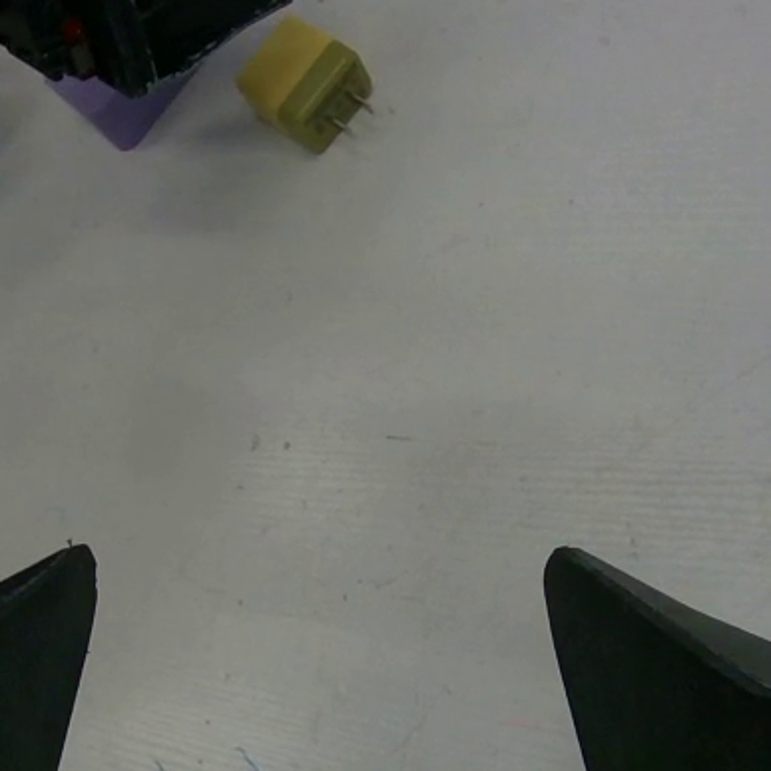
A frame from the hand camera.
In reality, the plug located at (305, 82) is 4.8 centimetres wide.
